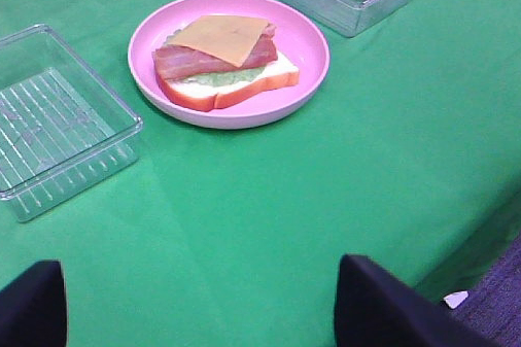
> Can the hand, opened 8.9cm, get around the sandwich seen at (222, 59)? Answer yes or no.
no
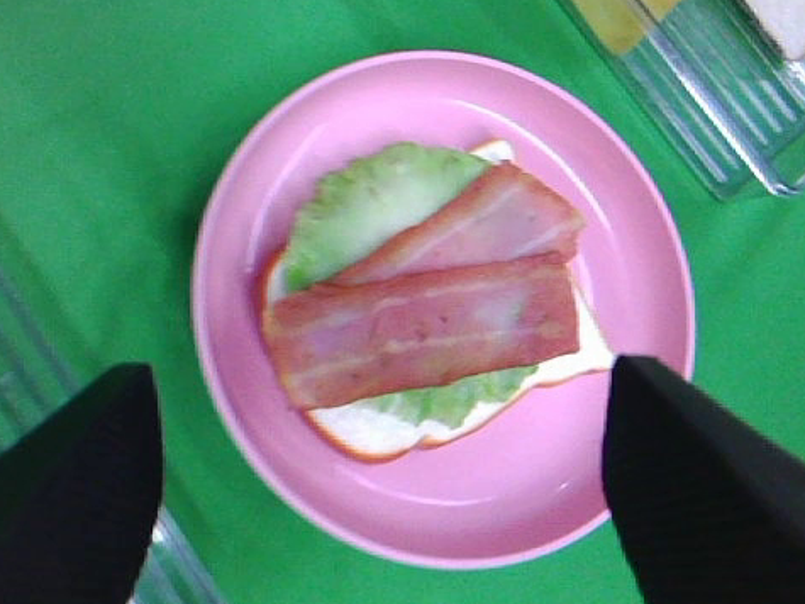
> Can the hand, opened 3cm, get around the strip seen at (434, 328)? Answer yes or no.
no
